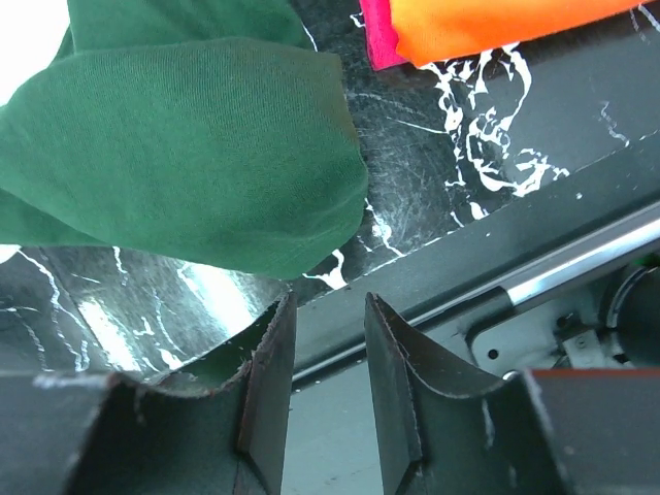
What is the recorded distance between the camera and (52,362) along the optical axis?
0.23 meters

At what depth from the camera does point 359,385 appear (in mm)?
230

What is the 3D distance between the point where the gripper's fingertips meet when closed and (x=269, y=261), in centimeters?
5.4

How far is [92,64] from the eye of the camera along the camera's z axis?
14.0 centimetres

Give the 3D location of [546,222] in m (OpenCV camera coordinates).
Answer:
(0.123, -0.017, 0.233)

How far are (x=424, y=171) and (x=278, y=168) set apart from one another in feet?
0.33

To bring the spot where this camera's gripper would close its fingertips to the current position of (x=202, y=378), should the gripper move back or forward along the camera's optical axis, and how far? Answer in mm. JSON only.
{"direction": "back", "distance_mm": 75}

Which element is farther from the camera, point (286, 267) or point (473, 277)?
point (473, 277)

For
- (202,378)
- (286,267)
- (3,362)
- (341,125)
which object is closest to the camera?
(202,378)

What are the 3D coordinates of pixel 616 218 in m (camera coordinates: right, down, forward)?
(0.164, -0.020, 0.232)

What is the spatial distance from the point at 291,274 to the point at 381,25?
0.13m

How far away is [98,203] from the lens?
151 mm

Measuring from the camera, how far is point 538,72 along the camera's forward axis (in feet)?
0.67

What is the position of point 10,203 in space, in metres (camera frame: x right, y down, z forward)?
(-0.147, -0.022, 0.181)

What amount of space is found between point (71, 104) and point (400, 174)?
147 millimetres

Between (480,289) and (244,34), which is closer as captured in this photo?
(244,34)

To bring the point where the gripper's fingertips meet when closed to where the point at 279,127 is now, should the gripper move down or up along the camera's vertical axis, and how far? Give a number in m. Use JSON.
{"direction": "up", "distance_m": 0.060}

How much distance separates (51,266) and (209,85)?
0.16 metres

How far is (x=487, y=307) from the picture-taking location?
224mm

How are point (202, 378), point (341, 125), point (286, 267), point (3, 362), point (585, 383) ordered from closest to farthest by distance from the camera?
1. point (585, 383)
2. point (202, 378)
3. point (341, 125)
4. point (286, 267)
5. point (3, 362)

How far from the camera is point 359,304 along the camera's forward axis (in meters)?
0.23

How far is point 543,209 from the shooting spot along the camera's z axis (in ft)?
0.76

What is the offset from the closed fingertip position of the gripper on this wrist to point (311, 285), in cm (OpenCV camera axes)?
(-1.0, -0.1, 7.3)

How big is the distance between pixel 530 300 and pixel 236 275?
16.2 cm

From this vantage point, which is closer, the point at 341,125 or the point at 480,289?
the point at 341,125

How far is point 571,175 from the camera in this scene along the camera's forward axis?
0.23 meters

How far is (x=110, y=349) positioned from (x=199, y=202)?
134 millimetres
